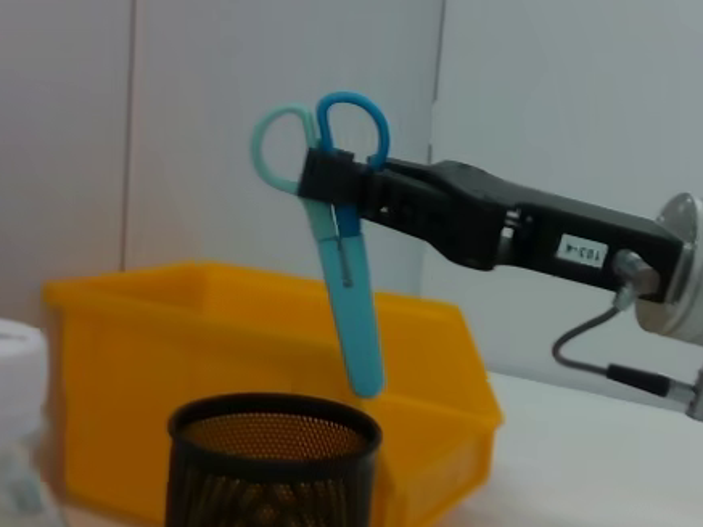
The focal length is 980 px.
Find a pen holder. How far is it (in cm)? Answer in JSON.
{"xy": [274, 516], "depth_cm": 34.8}
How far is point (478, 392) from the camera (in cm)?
56.3
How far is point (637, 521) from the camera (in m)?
0.587
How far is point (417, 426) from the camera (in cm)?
57.2
